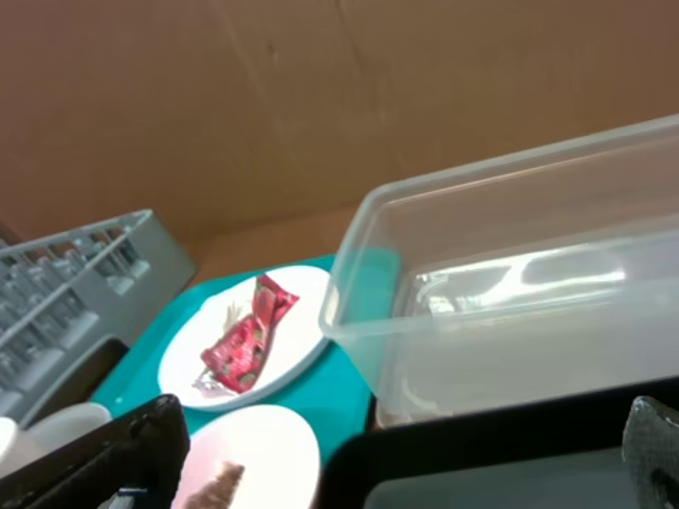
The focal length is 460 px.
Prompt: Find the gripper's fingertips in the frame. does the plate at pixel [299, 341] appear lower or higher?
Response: higher

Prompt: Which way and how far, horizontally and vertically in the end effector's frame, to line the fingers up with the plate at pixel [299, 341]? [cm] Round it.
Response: 10 cm to the left, 18 cm down

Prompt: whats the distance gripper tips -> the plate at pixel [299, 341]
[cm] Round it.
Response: roughly 35 cm

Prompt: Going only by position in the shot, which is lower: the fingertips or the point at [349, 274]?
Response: the fingertips

